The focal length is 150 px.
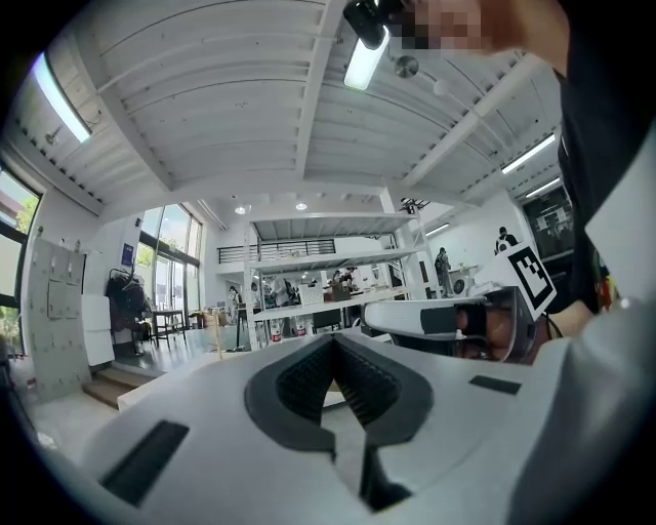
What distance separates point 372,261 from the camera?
2184 mm

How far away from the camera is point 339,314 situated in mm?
2033

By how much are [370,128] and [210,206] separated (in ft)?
21.921

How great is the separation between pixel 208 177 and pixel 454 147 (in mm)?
3559

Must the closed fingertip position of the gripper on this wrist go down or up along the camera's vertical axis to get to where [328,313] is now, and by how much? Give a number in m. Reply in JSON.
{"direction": "down", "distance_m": 0.672}

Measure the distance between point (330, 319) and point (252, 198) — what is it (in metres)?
6.408

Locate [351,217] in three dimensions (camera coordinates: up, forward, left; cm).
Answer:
(42.7, 158.2, -20.5)

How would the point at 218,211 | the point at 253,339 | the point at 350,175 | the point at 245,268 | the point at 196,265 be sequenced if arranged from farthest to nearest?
the point at 218,211, the point at 196,265, the point at 350,175, the point at 245,268, the point at 253,339

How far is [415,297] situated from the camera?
206.9cm

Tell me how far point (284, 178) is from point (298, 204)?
4756mm

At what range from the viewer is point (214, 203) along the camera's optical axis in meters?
5.568

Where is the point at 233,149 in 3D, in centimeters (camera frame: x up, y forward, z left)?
(133.8, 146.9, 119.7)

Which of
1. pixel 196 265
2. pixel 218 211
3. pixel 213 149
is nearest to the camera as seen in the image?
pixel 213 149

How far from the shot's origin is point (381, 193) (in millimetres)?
2503

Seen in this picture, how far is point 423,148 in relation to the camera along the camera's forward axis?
6.067 feet

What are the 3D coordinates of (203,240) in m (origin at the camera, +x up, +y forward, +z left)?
(0.798, 5.625, 5.583)

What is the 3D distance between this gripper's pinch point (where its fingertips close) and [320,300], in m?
1.550

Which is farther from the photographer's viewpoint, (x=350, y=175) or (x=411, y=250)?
(x=350, y=175)

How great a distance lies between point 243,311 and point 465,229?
645.7 cm

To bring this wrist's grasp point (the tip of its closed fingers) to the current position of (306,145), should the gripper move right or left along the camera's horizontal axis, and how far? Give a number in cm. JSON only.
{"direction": "left", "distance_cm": 28.1}

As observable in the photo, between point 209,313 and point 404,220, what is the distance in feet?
21.690

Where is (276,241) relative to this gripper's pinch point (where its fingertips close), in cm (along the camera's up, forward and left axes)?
(27.6, 181.2, 71.7)

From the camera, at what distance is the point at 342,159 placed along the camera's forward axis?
2.019 metres

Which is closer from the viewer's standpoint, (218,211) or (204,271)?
(204,271)

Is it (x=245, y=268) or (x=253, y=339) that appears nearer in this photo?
(x=253, y=339)

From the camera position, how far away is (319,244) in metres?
8.450

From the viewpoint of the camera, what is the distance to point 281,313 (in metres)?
1.156
